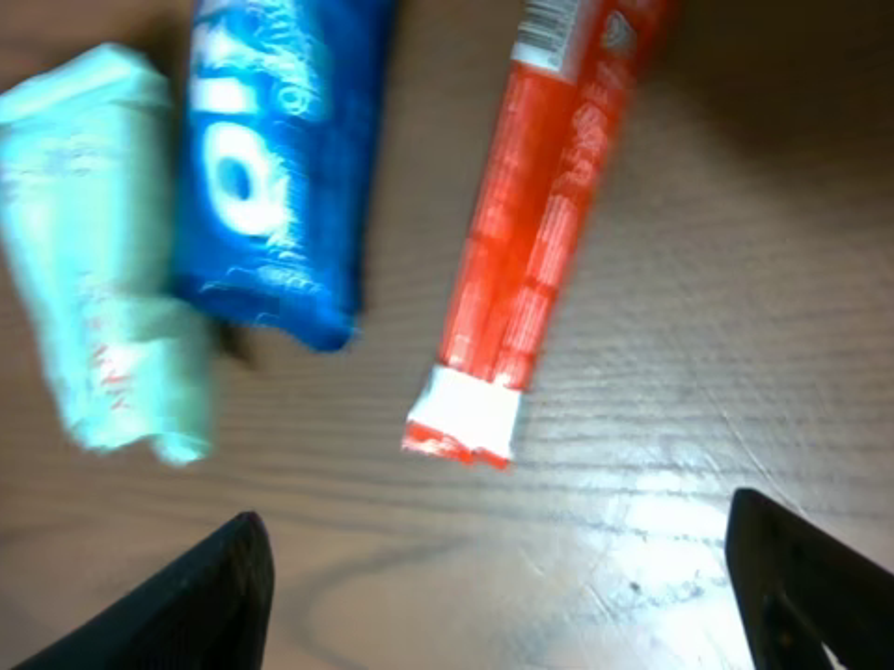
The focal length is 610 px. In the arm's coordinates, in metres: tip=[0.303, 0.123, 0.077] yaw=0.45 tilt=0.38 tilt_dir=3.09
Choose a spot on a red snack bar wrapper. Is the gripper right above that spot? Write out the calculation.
Red snack bar wrapper: pixel (585, 40)
Where the gripper would land: (583, 385)
Offset right in the image ~ -0.003 m
Offset up in the image ~ 0.090 m
Image right, in the arm's axes = (cos(yaw), sin(yaw)) = (cos(0.45), sin(0.45)) = (0.900, 0.435)
Image up, in the arm's axes = (-sin(yaw), cos(yaw)) = (-0.435, 0.900)
Move = offset right * image right + offset up * image up = -0.003 * (0.900, 0.435) + 0.090 * (-0.435, 0.900) = (-0.042, 0.080) m
New position = tip + move = (0.303, 0.123) + (-0.042, 0.080) = (0.261, 0.203) m
Distance to move = sqrt((-0.042)**2 + 0.080**2) = 0.090 m
Lined up (within 0.02 m)? 0.090 >= 0.02, so no
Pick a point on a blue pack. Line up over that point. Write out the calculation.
Blue pack: pixel (287, 56)
Where the gripper would land: (583, 385)
Offset right in the image ~ -0.068 m
Offset up in the image ~ 0.085 m
Image right, in the arm's axes = (cos(yaw), sin(yaw)) = (cos(0.45), sin(0.45)) = (0.900, 0.435)
Image up, in the arm's axes = (-sin(yaw), cos(yaw)) = (-0.435, 0.900)
Move = offset right * image right + offset up * image up = -0.068 * (0.900, 0.435) + 0.085 * (-0.435, 0.900) = (-0.098, 0.047) m
New position = tip + move = (0.303, 0.123) + (-0.098, 0.047) = (0.205, 0.170) m
Distance to move = sqrt((-0.098)**2 + 0.047**2) = 0.109 m
Lined up already (within 0.02 m)? 0.109 >= 0.02, so no
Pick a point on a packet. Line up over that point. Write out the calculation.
Packet: pixel (75, 129)
Where the gripper would land: (583, 385)
Offset right in the image ~ -0.148 m
Offset up in the image ~ 0.071 m
Image right, in the arm's axes = (cos(yaw), sin(yaw)) = (cos(0.45), sin(0.45)) = (0.900, 0.435)
Image up, in the arm's axes = (-sin(yaw), cos(yaw)) = (-0.435, 0.900)
Move = offset right * image right + offset up * image up = -0.148 * (0.900, 0.435) + 0.071 * (-0.435, 0.900) = (-0.164, 0.000) m
New position = tip + move = (0.303, 0.123) + (-0.164, 0.000) = (0.139, 0.123) m
Distance to move = sqrt((-0.164)**2 + 0.000**2) = 0.164 m
Lined up already (within 0.02 m)? 0.164 >= 0.02, so no
